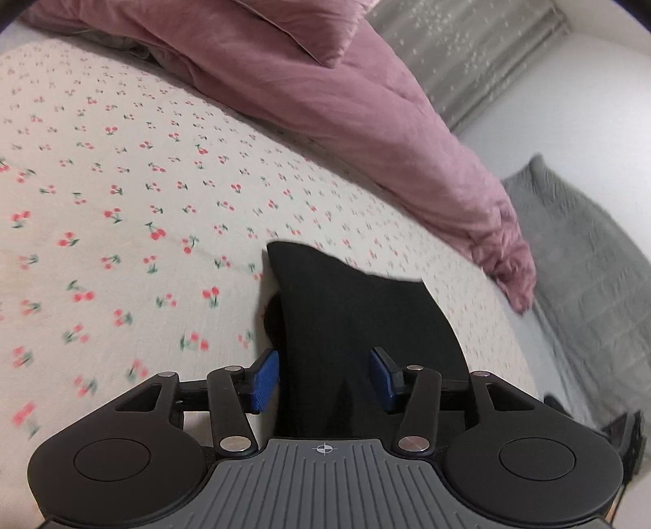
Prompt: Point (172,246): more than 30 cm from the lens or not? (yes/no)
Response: no

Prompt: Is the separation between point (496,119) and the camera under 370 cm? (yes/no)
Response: yes

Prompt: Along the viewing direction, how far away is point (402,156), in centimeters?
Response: 50.4

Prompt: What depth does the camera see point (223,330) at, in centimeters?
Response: 17.7

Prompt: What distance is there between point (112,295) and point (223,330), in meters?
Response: 0.071

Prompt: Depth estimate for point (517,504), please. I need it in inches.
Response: 1.4

